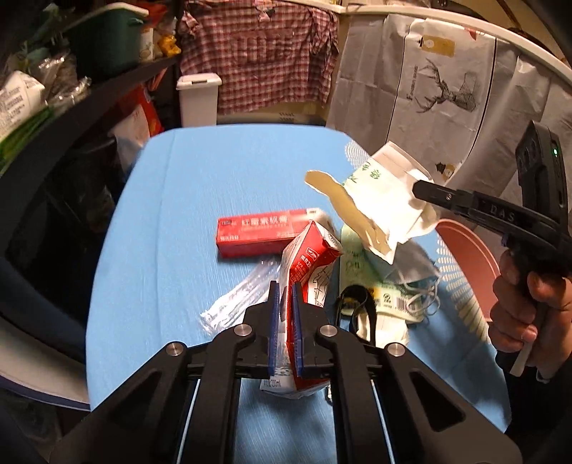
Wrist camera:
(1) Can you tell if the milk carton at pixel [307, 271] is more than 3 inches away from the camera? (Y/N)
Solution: Y
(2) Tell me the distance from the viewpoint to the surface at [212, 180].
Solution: 0.297 metres
